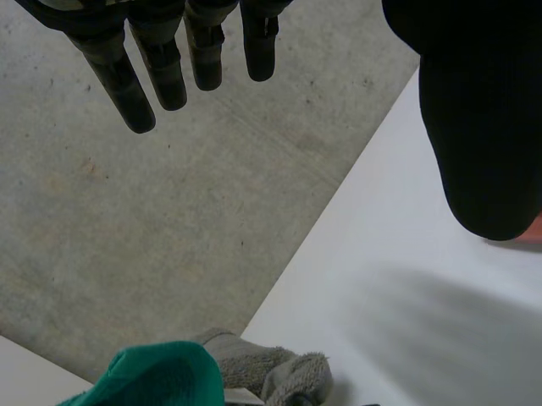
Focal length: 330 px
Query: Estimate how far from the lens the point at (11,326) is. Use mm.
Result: It's 572 millimeters away.
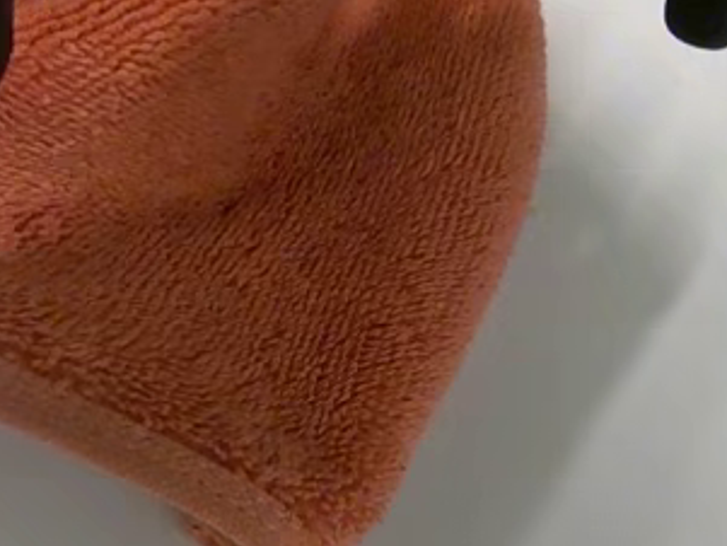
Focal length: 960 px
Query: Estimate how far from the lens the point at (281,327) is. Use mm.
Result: It's 158 millimeters away.
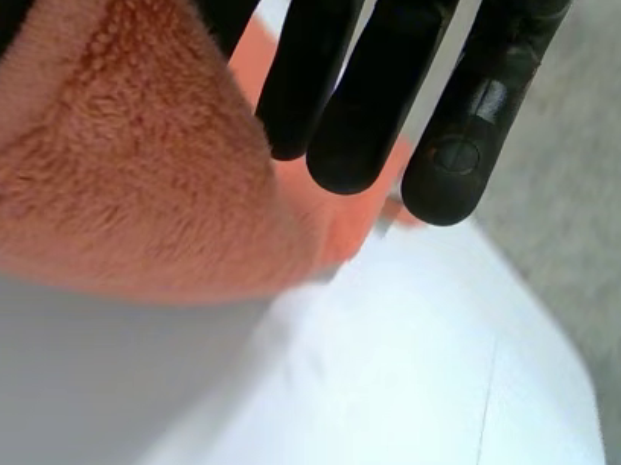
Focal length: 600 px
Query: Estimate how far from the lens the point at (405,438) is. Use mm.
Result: It's 251 millimeters away.
